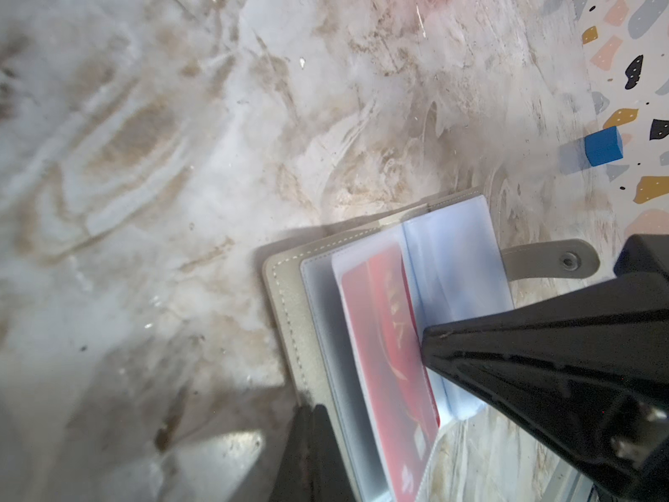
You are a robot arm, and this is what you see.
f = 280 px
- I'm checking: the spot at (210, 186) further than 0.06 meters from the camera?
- yep
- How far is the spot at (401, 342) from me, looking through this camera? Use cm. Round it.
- It's about 12 centimeters away.
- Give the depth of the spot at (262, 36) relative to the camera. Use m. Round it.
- 0.11 meters.
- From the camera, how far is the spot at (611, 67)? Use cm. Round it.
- Approximately 53 centimeters.
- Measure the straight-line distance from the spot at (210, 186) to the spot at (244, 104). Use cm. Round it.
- Roughly 3 centimeters.
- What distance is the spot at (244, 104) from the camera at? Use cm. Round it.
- It's 10 centimeters away.
